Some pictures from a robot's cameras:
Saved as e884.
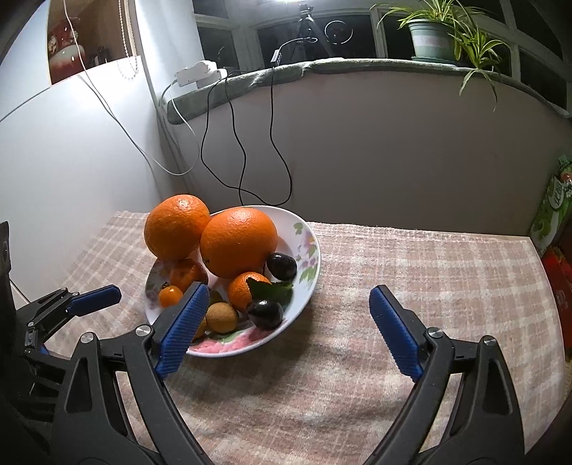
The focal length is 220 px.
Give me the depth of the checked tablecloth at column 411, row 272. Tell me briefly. 186 millimetres from the camera.
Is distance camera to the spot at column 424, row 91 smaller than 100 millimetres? Nope.
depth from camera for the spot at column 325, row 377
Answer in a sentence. The camera is 132 millimetres from the spot at column 325, row 377.
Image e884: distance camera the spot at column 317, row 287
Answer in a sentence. The depth is 197 millimetres.
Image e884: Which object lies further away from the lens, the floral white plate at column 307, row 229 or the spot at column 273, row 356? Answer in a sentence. The floral white plate at column 307, row 229 lies farther out.
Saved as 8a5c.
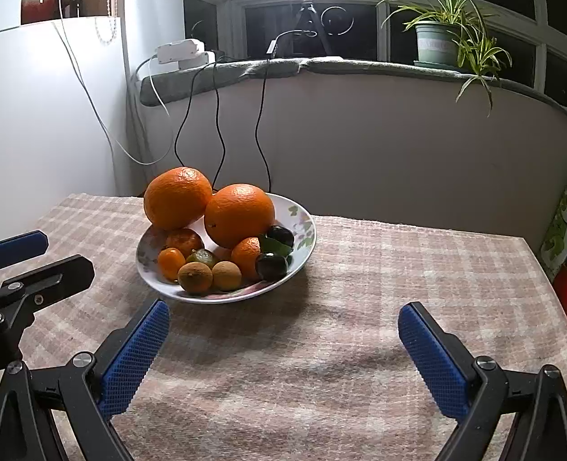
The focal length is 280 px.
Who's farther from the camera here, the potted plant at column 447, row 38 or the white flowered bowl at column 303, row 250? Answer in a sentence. That's the potted plant.
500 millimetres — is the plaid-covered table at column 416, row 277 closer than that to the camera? Yep.
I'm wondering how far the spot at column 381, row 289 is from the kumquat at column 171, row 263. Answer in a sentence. I'd say 190 millimetres.
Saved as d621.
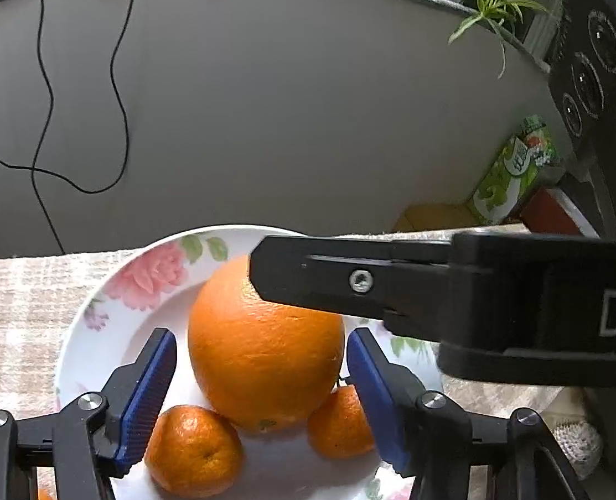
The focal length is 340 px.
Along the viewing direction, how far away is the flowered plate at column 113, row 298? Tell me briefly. Depth: 139 millimetres.
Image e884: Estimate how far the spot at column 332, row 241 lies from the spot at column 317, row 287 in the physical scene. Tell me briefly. About 62 millimetres, straight-line.
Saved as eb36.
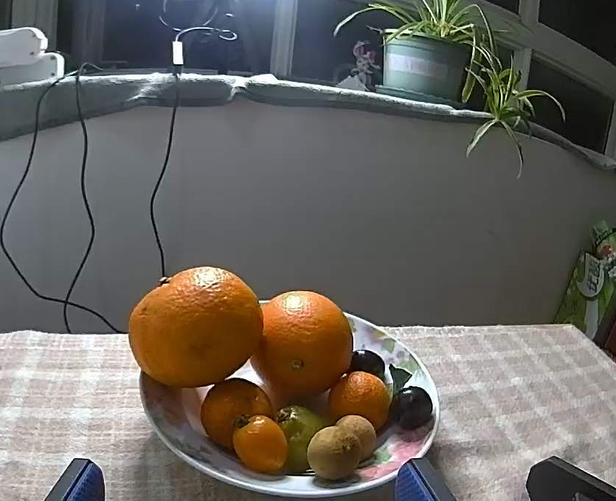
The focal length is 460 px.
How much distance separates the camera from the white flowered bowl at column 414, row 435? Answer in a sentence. I'd estimate 231 millimetres.
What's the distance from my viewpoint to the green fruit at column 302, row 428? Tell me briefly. 218 millimetres, roughly.
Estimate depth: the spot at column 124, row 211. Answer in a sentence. I'd say 553 millimetres.
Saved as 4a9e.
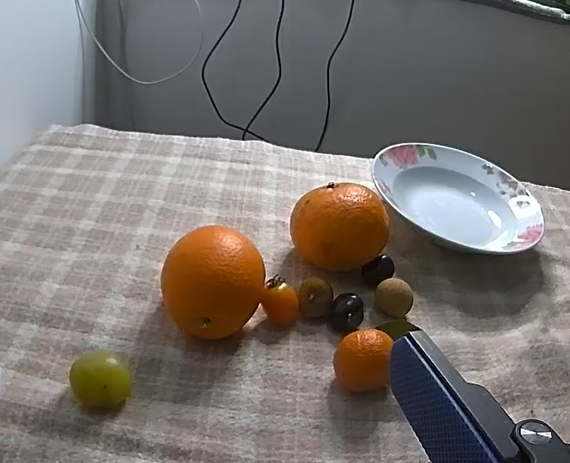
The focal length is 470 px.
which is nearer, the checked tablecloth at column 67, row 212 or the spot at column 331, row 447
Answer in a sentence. I'd say the spot at column 331, row 447.
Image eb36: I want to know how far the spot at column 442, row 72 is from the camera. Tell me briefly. Close to 671 millimetres.
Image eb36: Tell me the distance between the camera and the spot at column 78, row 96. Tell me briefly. Around 489 millimetres.
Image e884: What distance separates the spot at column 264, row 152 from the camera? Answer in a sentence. The spot at column 264, row 152 sits about 525 millimetres away.
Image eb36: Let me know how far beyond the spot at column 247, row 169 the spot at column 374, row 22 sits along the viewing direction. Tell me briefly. About 684 millimetres.
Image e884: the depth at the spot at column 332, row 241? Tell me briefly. 239 millimetres or so.
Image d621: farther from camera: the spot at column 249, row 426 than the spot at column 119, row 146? Nope.
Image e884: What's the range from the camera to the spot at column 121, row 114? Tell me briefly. 417 millimetres from the camera.
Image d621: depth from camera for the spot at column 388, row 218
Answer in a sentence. The spot at column 388, row 218 sits about 774 millimetres away.
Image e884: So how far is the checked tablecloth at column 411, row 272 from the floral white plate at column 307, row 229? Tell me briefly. Around 111 millimetres, point to point.
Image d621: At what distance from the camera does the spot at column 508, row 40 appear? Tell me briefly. Roughly 481 millimetres.
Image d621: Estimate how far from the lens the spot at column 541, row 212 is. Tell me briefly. Depth: 685 millimetres.
